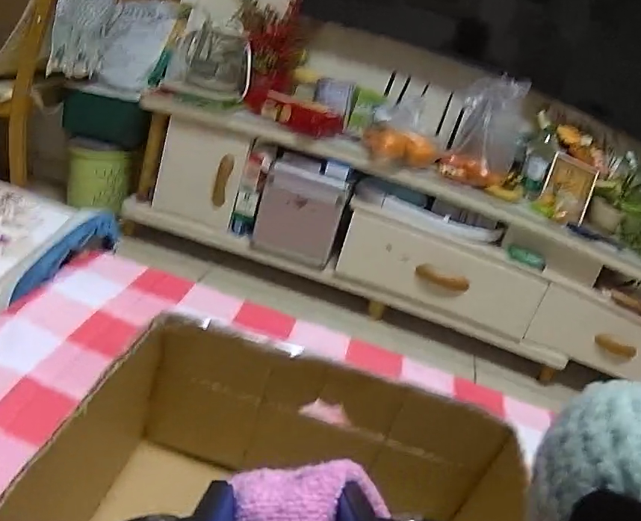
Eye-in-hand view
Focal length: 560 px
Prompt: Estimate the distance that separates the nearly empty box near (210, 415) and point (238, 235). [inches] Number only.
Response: 46.4

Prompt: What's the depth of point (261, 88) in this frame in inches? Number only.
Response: 56.8

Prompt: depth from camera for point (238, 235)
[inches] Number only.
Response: 57.8

